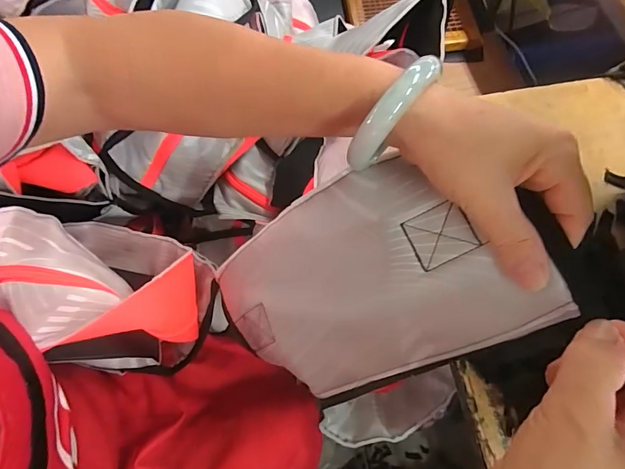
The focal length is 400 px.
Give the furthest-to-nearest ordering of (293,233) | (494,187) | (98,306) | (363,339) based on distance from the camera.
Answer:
(98,306), (293,233), (363,339), (494,187)

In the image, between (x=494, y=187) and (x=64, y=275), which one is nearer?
(x=494, y=187)

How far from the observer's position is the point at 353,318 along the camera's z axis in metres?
0.267

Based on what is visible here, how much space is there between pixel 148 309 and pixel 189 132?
0.504 feet

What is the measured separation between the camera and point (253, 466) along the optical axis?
47.1cm

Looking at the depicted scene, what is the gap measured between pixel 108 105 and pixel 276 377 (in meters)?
0.430

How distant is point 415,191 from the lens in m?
0.250

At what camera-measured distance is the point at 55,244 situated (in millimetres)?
354

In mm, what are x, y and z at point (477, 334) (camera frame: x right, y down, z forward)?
(95, 58, 232)

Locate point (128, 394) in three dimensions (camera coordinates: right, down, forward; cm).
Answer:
(-22.0, 19.1, 47.4)

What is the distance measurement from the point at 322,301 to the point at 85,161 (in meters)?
0.313

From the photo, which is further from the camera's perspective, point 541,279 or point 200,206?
point 200,206

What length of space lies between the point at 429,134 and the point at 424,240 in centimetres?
6.6

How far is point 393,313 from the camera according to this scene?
0.253 metres

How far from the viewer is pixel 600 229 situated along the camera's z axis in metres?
0.353

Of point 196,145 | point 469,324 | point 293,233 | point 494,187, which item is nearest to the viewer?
point 494,187

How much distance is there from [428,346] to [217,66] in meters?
0.211

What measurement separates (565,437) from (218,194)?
1.385ft

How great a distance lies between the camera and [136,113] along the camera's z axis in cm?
26.4

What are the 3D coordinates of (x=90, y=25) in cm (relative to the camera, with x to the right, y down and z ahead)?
(-13.2, -12.4, 23.6)

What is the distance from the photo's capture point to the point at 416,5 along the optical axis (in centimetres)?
36.8

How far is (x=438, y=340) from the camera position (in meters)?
0.243

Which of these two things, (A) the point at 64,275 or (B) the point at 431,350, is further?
(A) the point at 64,275
